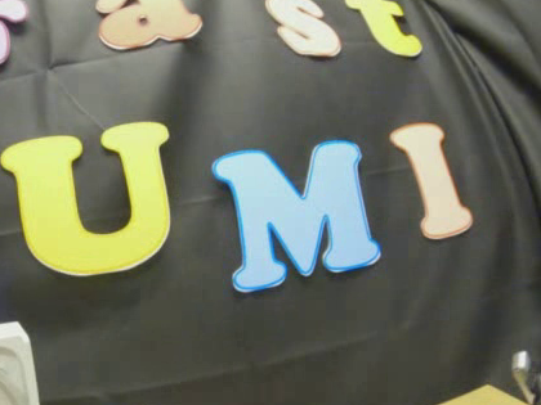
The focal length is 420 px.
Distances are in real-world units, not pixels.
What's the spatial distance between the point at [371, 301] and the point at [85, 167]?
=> I'd say 0.733 m.
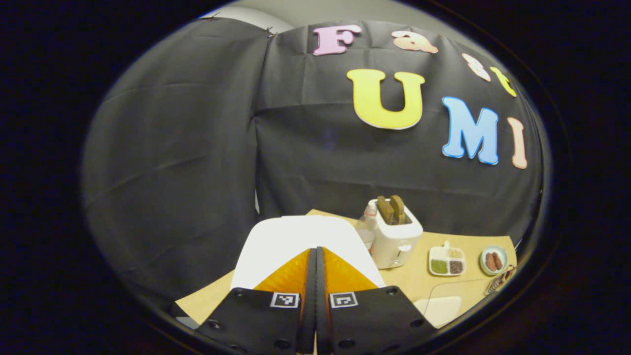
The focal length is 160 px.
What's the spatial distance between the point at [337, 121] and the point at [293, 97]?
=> I'd say 0.286 m.
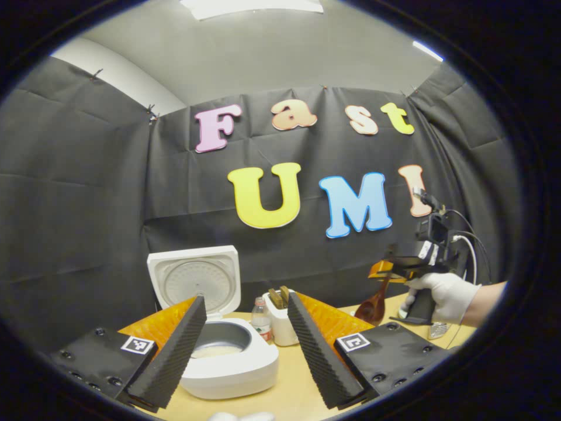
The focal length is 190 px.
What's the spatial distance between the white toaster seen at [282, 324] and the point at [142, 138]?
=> I'd say 1.383 m.
